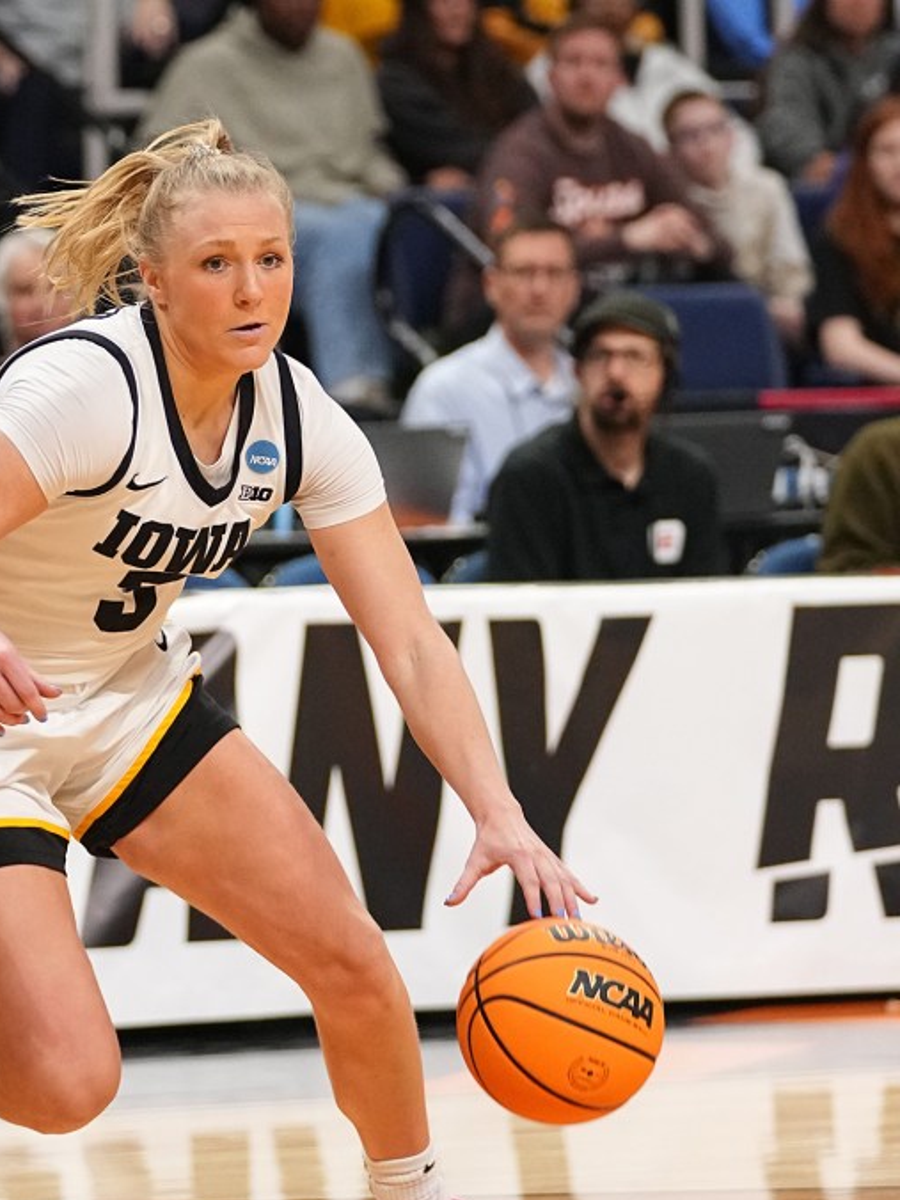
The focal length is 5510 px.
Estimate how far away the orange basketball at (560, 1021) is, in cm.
787.1
